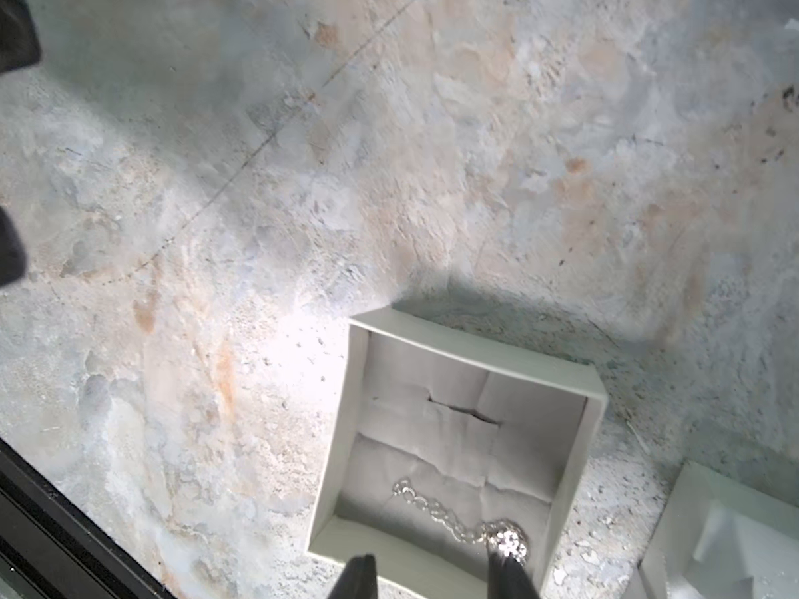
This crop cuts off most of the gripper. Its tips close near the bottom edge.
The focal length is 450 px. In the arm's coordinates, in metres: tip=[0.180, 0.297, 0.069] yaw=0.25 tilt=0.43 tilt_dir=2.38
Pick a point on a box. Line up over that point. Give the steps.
Box: at (475, 416)
Going straight down, the gripper lands at: (468, 464)
Error right in the image ≈ 0.002 m
Error up in the image ≈ 0.016 m
Image right, in the arm's axes = (cos(yaw), sin(yaw)) = (cos(0.25), sin(0.25)) = (0.969, 0.247)
Image up, in the arm's axes = (-sin(yaw), cos(yaw)) = (-0.247, 0.969)
Move = error right × image right + error up × image up = 0.002 × (0.969, 0.247) + 0.016 × (-0.247, 0.969) = (-0.002, 0.016) m
New position = tip + move = (0.180, 0.297) + (-0.002, 0.016) = (0.178, 0.313) m
Length of the move = √((-0.002)² + 0.016²) = 0.016 m
Already lined up (within 0.02 m)? 0.016 < 0.02, so yes
